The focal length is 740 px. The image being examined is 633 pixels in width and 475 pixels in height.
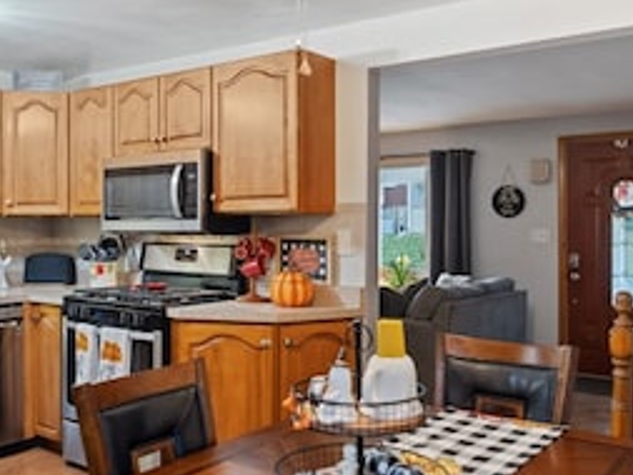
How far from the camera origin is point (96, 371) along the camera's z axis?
3683 millimetres

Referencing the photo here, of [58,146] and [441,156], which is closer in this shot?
[58,146]

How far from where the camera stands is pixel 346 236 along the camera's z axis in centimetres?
376

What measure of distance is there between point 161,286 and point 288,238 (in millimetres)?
834

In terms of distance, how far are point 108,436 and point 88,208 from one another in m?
2.83

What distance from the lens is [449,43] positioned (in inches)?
134

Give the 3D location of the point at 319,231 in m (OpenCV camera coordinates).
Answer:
(0.00, -0.03, 3.84)

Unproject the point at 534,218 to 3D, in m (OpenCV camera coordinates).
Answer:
(2.00, -0.18, 7.20)

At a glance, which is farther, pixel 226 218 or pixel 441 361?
pixel 226 218

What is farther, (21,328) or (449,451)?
(21,328)

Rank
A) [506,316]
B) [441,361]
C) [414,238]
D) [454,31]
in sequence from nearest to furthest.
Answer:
[441,361] → [454,31] → [506,316] → [414,238]

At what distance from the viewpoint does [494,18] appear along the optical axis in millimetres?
3274

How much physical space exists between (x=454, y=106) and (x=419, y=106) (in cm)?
30

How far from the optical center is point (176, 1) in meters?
3.25

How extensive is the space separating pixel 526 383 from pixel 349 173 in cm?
172

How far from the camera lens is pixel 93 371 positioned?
3693mm

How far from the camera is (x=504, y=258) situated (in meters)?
7.34

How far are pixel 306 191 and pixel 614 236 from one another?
13.8ft

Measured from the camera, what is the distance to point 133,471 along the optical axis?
1.64 metres

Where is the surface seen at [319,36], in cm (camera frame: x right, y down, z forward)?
(0, -103, 378)

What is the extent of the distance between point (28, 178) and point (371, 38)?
2.18 m

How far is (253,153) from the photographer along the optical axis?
361cm

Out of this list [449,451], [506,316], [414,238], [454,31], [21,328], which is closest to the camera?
[449,451]
